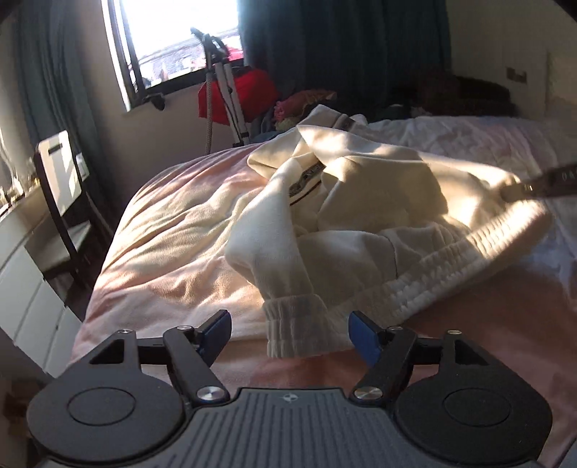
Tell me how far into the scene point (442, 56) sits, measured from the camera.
It's 139.3 cm away.
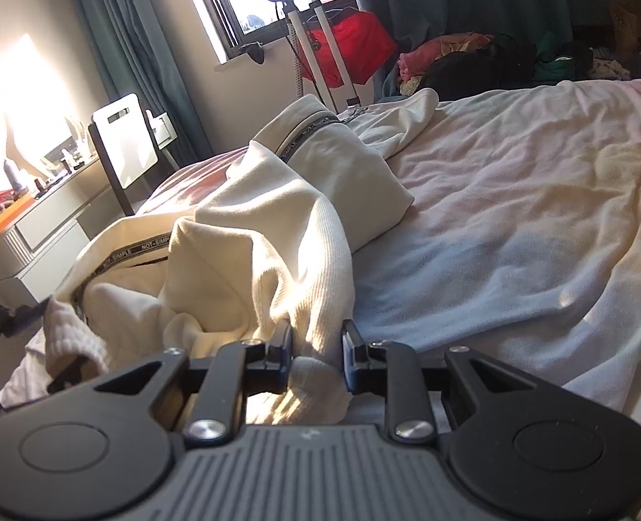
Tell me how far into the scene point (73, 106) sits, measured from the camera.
It's 146.5 cm away.
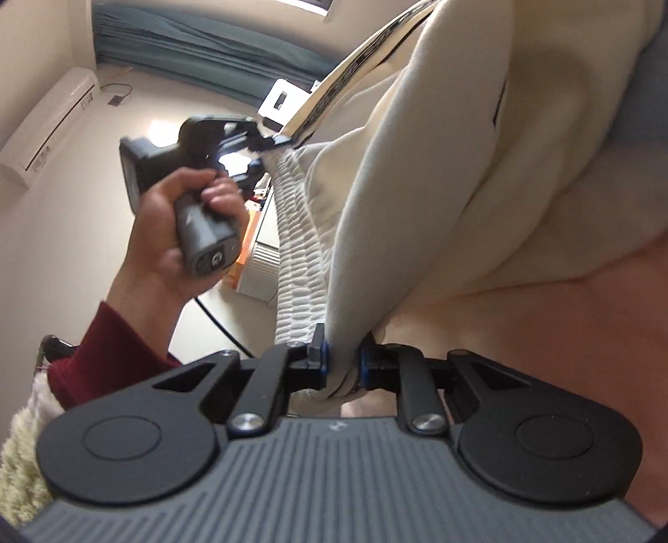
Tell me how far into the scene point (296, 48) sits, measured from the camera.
It's 145.0 cm away.
